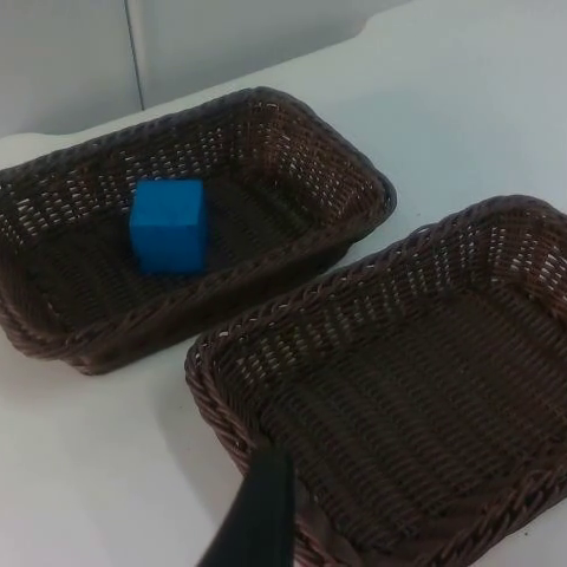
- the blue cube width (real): 0.05 m
